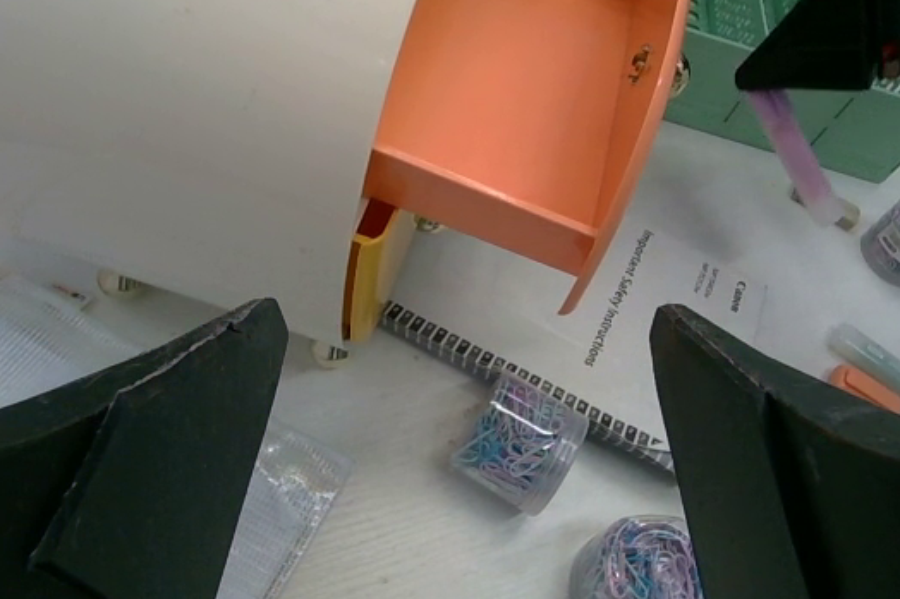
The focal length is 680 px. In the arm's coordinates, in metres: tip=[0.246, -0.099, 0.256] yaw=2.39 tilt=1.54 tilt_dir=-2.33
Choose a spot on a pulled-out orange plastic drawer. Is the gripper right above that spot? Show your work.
Pulled-out orange plastic drawer: pixel (529, 90)
Going straight down, the gripper lands at: (362, 561)
Gap right in the picture ≈ 0.035 m
Gap up in the picture ≈ 0.150 m
Picture right, in the arm's axes = (cos(yaw), sin(yaw)) = (cos(2.39), sin(2.39)) = (-0.731, 0.683)
Picture up, in the arm's axes = (-sin(yaw), cos(yaw)) = (-0.683, -0.731)
Move = gap right × picture right + gap up × picture up = 0.035 × (-0.731, 0.683) + 0.150 × (-0.683, -0.731) = (-0.128, -0.086) m
Target = tip + move = (0.246, -0.099) + (-0.128, -0.086) = (0.118, -0.185) m
Length of the move = √((-0.128)² + (-0.086)²) = 0.154 m
Lined up (within 0.02 m)? 0.154 ≥ 0.02, so no
